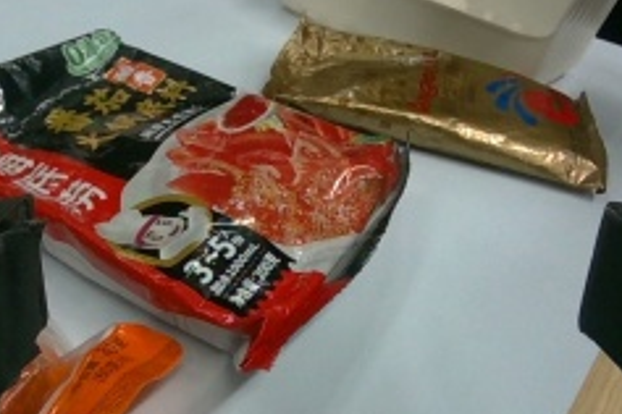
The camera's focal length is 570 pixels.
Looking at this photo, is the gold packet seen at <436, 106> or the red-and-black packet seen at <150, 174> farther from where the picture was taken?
the gold packet
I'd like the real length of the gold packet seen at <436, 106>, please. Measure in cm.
about 19.0 centimeters
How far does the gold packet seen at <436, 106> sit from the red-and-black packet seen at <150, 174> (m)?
about 0.176 meters
